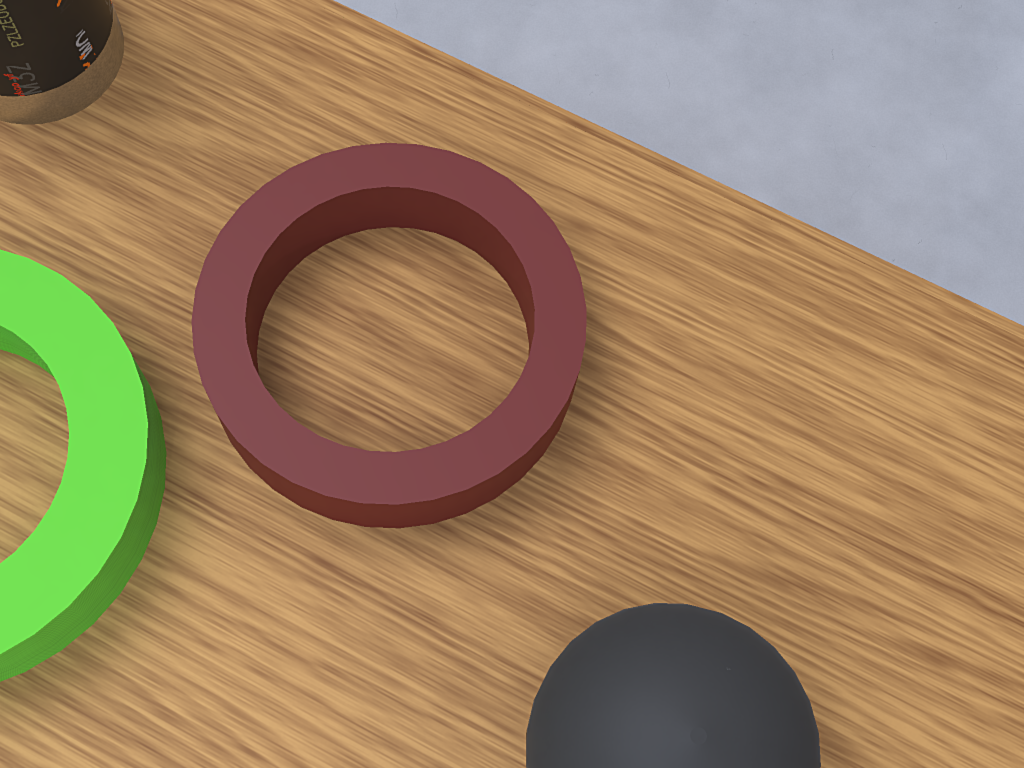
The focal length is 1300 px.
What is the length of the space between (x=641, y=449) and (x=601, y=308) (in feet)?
0.142

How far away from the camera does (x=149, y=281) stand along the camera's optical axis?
14.52 inches

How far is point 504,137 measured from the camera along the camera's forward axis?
0.391 m

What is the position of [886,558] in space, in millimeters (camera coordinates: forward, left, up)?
(352, -101, -47)

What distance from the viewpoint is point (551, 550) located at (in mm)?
348

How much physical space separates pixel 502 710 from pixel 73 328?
0.485ft

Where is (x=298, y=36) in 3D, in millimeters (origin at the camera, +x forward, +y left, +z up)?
(400, 65, 107)

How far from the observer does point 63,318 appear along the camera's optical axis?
0.338 m

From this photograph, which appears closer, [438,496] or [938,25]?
[438,496]

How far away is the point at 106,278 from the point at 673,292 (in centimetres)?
16.1

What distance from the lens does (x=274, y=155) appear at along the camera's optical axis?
1.264 ft

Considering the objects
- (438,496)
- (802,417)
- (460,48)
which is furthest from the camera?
(460,48)

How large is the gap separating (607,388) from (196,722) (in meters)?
0.140

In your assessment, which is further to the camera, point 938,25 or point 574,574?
point 938,25

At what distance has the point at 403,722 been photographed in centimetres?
33.0

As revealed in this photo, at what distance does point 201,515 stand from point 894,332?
0.201 m

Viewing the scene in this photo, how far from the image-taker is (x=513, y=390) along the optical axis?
1.107ft

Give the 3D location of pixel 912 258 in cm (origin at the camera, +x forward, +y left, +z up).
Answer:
(74.4, -22.8, 7.2)

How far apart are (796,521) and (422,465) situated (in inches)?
4.11

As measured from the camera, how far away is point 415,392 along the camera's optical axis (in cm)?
36.1

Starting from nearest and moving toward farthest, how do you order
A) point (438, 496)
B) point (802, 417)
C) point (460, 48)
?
point (438, 496)
point (802, 417)
point (460, 48)

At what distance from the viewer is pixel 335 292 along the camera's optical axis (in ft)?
1.216
